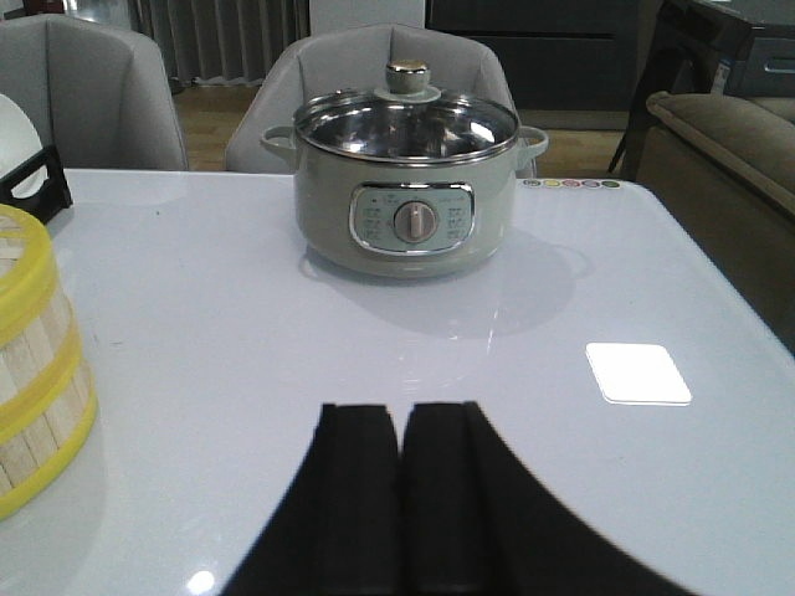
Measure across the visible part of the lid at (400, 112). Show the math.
Physical span ≈ 23.4 cm
Opposite edges: (296, 112), (512, 112)
Span in pixels = 512 - 296 = 216 px
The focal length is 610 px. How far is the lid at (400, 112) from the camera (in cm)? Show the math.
Depth = focal length × physical span / span in pixels = 610 × 23.4 / 216 = 66.1 cm
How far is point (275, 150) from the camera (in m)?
0.638
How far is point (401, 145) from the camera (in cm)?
59.1
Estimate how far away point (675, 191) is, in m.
1.526
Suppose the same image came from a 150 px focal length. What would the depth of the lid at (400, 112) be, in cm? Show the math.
Depth = focal length × physical span / span in pixels = 150 × 23.4 / 216 = 16.2 cm
